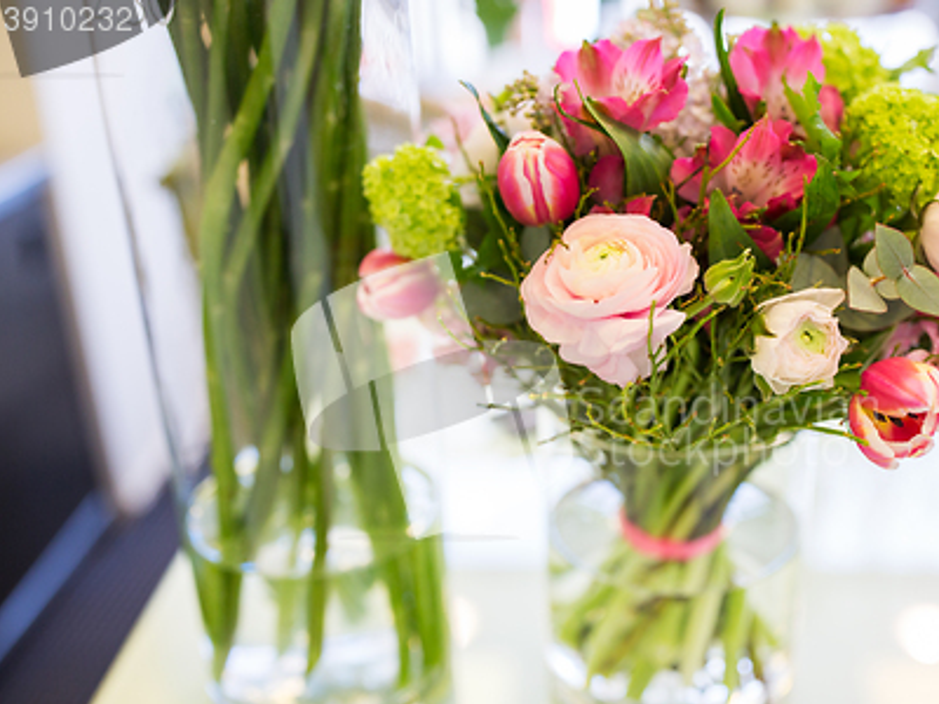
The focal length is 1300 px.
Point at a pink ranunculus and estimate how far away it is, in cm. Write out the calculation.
Position in the image: (609, 294)
Endpoints: (559, 350), (670, 231)
Apparent size = √((670 − 559)² + (350 − 231)²) = 163 px
True size ≈ 7.1 cm
Distance from the camera = focal length × true size / apparent size = 1300 × 7.1 / 163 = 56.6 cm
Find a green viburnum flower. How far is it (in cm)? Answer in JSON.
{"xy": [904, 144], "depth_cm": 60.2}
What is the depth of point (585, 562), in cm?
78.1
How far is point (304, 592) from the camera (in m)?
0.755
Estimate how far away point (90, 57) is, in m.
0.657
